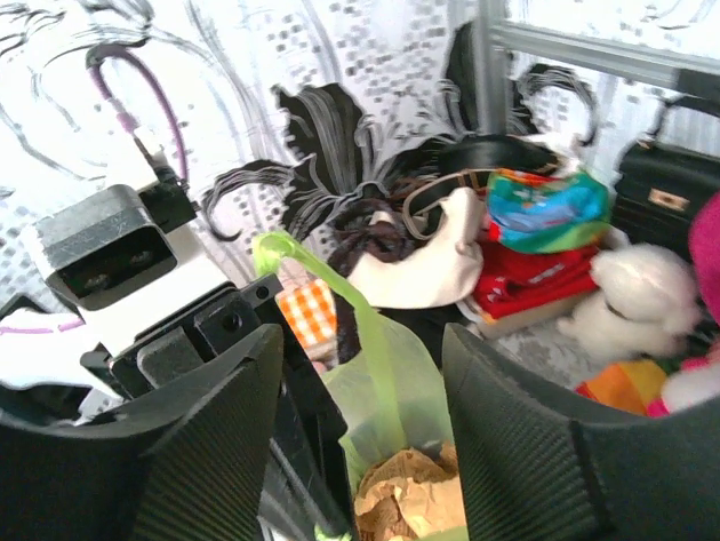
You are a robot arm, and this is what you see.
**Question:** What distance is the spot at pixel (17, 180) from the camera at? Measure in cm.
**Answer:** About 63.4 cm

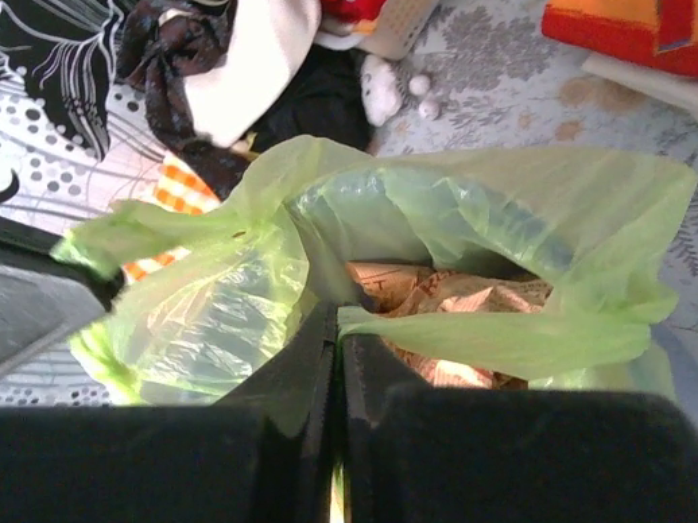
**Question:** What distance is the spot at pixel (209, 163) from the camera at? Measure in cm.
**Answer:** About 67.7 cm

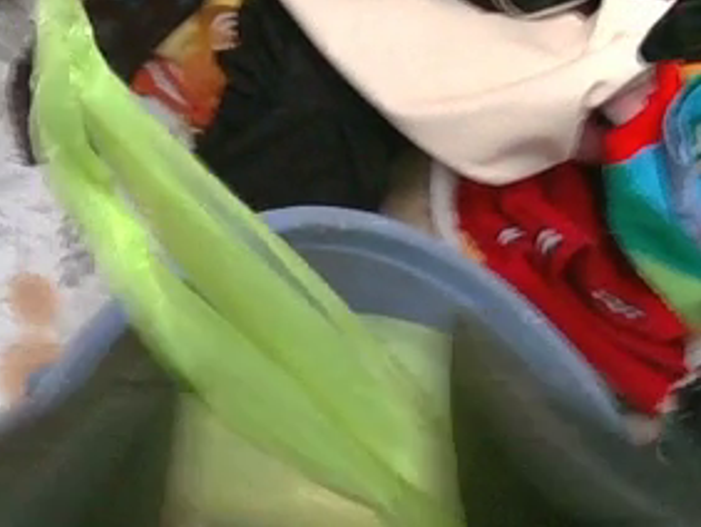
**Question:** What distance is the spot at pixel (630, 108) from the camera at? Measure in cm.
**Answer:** About 66.5 cm

